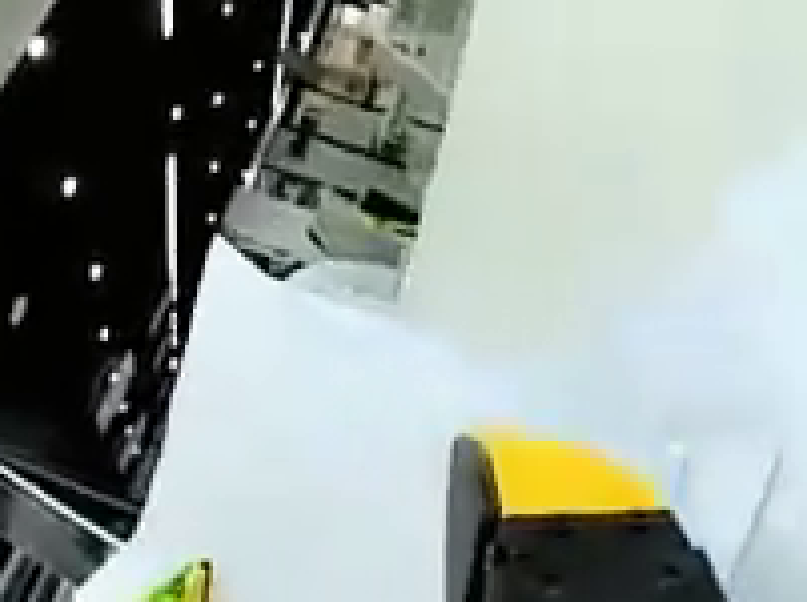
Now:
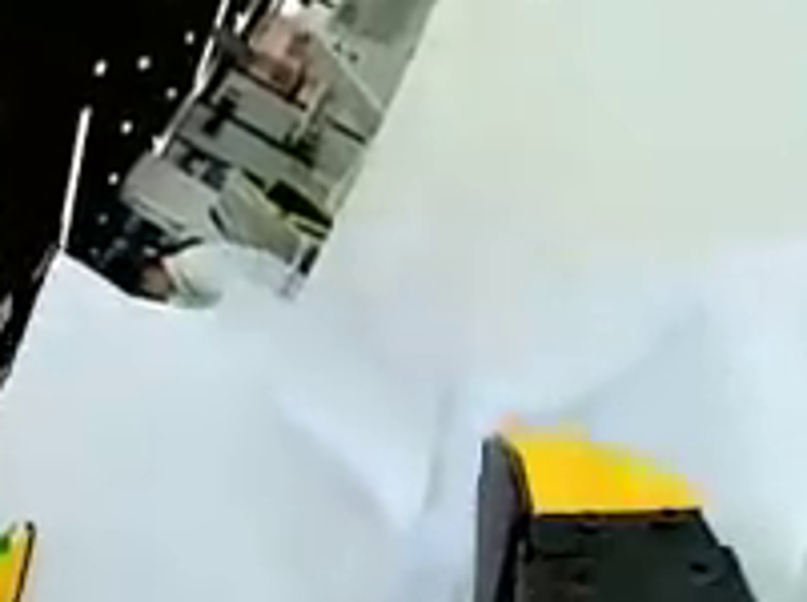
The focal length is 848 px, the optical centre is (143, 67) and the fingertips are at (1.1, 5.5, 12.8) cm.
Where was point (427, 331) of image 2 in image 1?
[517, 310]
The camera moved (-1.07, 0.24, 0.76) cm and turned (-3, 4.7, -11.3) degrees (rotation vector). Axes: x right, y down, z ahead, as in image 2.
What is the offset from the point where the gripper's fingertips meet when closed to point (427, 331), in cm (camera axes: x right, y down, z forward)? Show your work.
Match in image 1: (517, 310)
Lens distortion: too large to triangulate
Depth by eye ≈ 30.7 cm
Right of the camera ≈ 11.1 cm
Down from the camera ≈ 10.3 cm
From the fingertips = (right, down, depth) - fingertips = (11.1, 10.3, 30.7) - (1.1, 5.5, 12.8) = (10.0, 4.8, 17.9) cm
Would closing now pinch that exact spot? no
